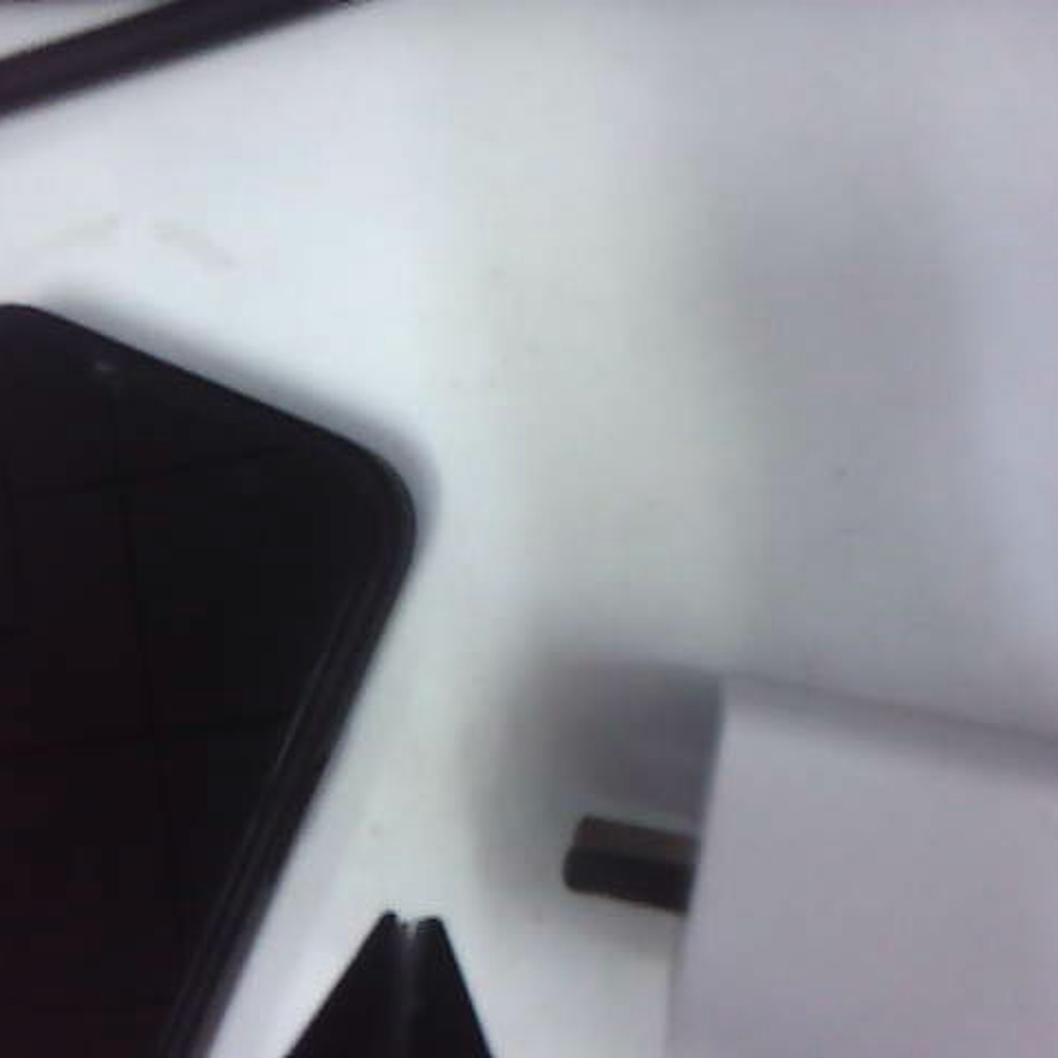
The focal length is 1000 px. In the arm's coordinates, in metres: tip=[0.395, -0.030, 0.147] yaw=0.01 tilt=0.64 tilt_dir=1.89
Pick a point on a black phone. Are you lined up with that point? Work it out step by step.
Black phone: at (93, 706)
Going straight down, the gripper lands at: (532, 821)
Error right in the picture ≈ -0.066 m
Error up in the picture ≈ 0.016 m
Picture right, in the arm's axes = (cos(yaw), sin(yaw)) = (cos(0.01), sin(0.01)) = (1.000, 0.010)
Picture up, in the arm's axes = (-sin(yaw), cos(yaw)) = (-0.010, 1.000)
Move = error right × picture right + error up × picture up = -0.066 × (1.000, 0.010) + 0.016 × (-0.010, 1.000) = (-0.066, 0.015) m
Goal = tip + move = (0.395, -0.030) + (-0.066, 0.015) = (0.329, -0.015) m
Distance to move = √((-0.066)² + 0.015²) = 0.068 m
Lined up (within 0.02 m)? 0.068 ≥ 0.02, so no
